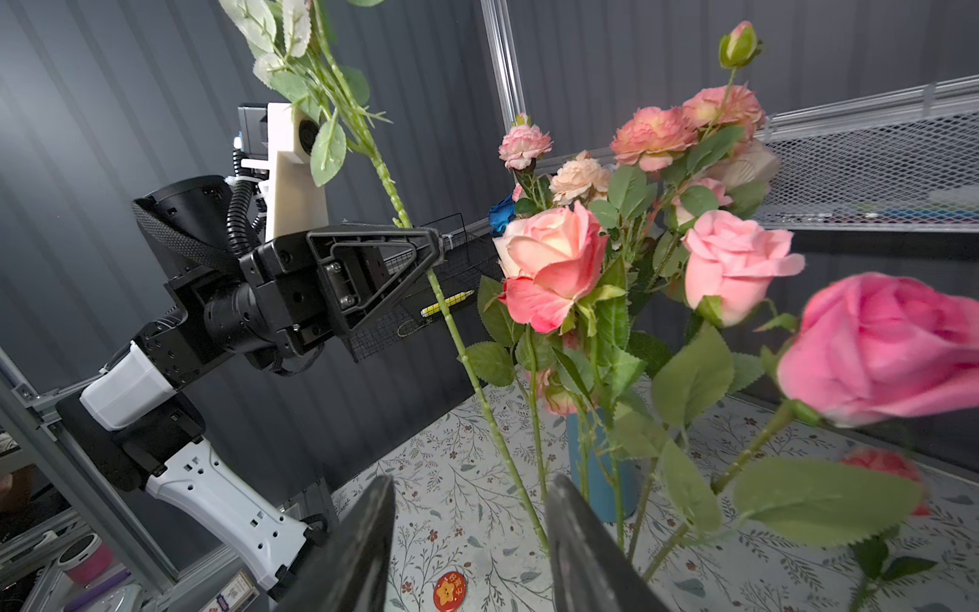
Q1. Which half of the picture (right or left) would you mask so that the leaf @ (821, 502) disappears?
A1. Right

Q2. If a vertical line through the gripper splits the frame and I delete the piece lacking the rose stem @ (358, 126), is it the right or left piece that gets deleted?
A2. Right

Q3. Should I tell a person facing the camera to turn to their right from the rose stem @ (358, 126) to find the leaf @ (821, 502)?
A3. No

